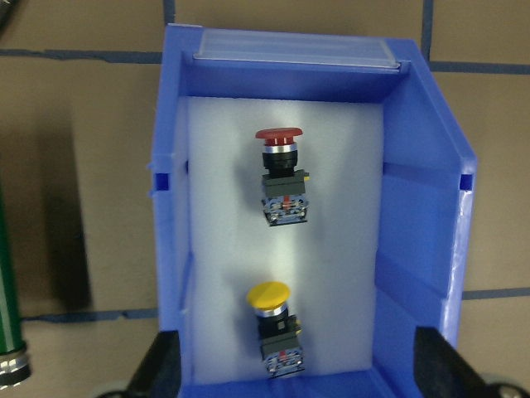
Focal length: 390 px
[INFO] the yellow button located at [266, 296] side-to-side offset from the gripper axis: 13 millimetres to the left.
[INFO] forward gripper travel left to the yellow button located at [266, 296]: 169 millimetres.
